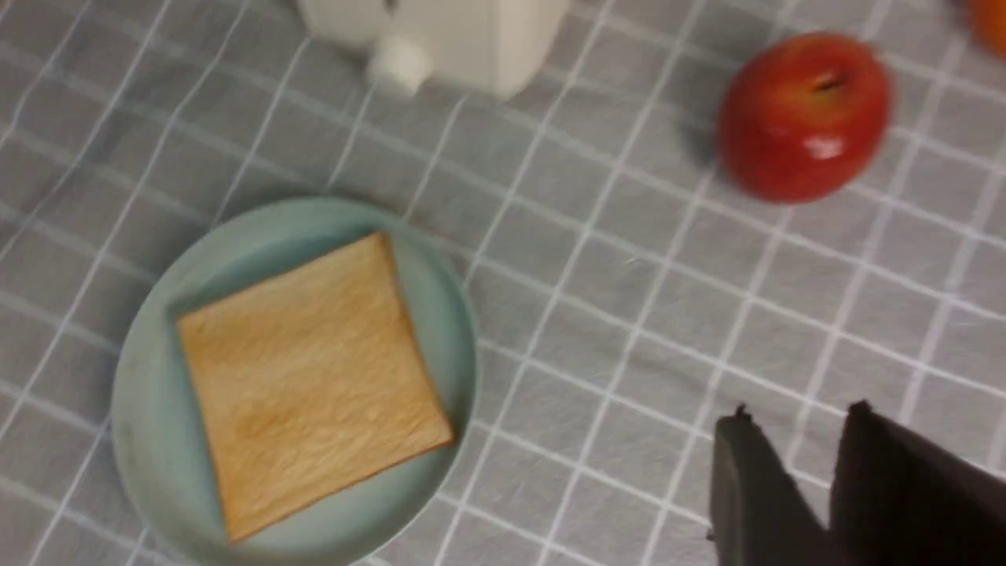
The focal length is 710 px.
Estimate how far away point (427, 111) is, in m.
0.406
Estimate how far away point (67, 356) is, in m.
0.376
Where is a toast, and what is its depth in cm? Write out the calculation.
Location: (310, 377)
Edge pixels: (205, 430), (415, 339)
Apparent size = √((415 − 205)² + (430 − 339)²) = 229 px
Physical size ≈ 10.9 cm
Depth = focal length × physical size / apparent size = 710 × 10.9 / 229 = 33.8 cm
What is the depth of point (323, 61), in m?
0.412
